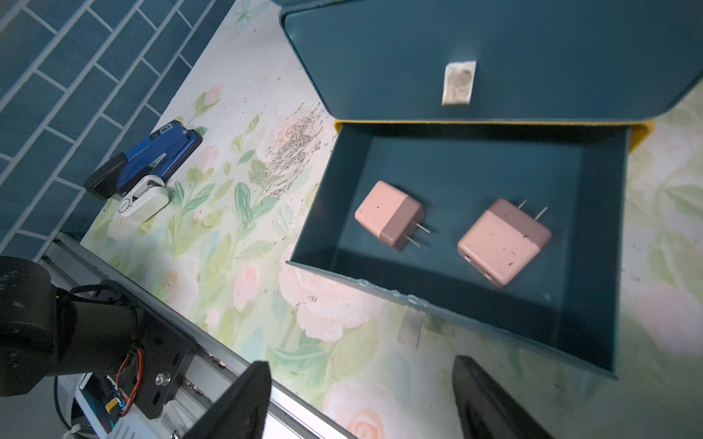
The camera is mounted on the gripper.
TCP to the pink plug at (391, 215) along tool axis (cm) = 12.0
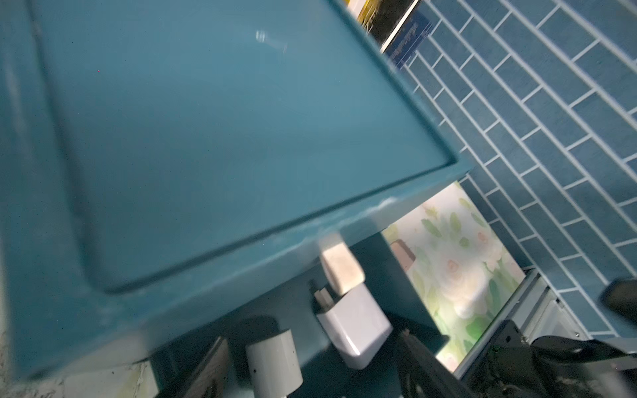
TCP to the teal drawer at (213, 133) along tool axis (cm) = 1.9
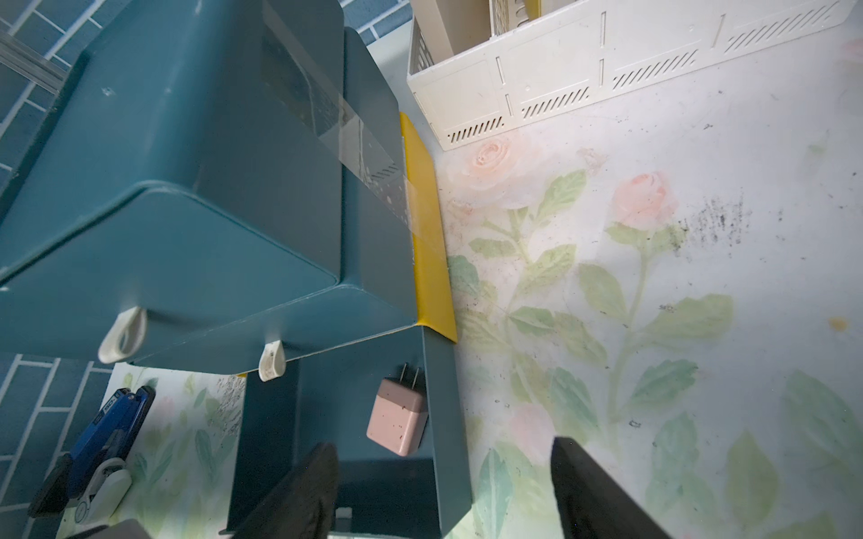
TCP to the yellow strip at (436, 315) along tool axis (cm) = 13.3
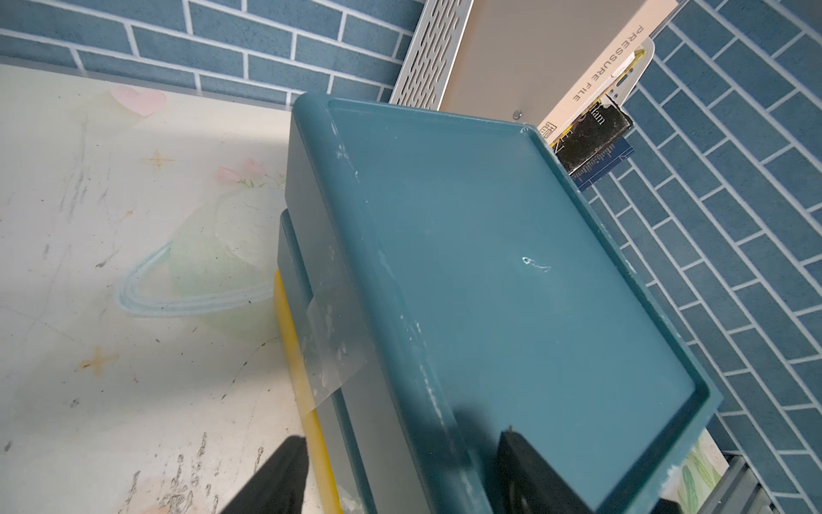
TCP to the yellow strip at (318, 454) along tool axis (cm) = 8.7
